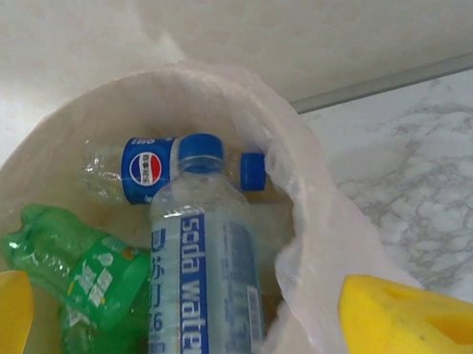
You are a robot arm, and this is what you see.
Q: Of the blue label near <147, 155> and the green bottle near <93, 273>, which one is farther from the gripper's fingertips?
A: The blue label.
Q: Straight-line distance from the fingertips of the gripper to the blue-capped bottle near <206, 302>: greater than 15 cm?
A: Nope.
